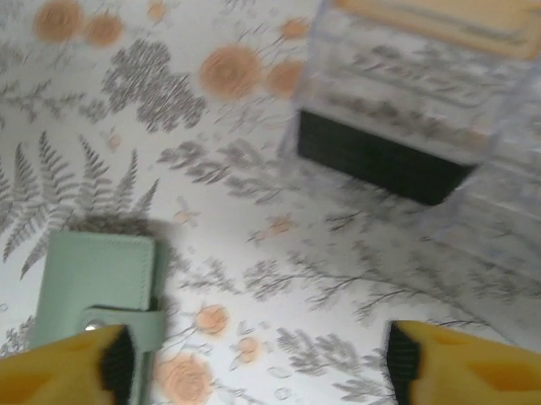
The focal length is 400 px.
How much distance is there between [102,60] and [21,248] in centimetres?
14.4

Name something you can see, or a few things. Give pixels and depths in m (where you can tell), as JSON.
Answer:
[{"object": "clear compartment tray", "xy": [456, 110]}, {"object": "black block", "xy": [384, 160], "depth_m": 0.211}]

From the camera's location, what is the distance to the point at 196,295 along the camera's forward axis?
241 millimetres

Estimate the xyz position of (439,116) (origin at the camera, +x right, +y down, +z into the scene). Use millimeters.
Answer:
(104, -53, 247)

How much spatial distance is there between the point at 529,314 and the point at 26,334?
0.978 feet

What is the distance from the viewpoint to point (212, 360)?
0.762 ft

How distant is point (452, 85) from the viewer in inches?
9.82

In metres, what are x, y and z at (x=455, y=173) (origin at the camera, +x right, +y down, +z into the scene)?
(0.091, -0.014, 0.197)

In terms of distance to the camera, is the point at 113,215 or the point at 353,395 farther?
the point at 113,215

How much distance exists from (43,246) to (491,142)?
0.29 meters

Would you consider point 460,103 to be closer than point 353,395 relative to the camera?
No

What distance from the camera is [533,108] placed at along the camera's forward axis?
0.24 meters

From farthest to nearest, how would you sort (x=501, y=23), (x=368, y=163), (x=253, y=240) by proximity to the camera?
(x=253, y=240)
(x=368, y=163)
(x=501, y=23)

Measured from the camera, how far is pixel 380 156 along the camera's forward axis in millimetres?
210

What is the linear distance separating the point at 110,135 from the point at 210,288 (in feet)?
0.41

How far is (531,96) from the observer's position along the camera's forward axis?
0.24 metres

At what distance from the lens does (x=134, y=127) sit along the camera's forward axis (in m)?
0.27

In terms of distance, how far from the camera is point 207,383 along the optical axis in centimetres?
23.0
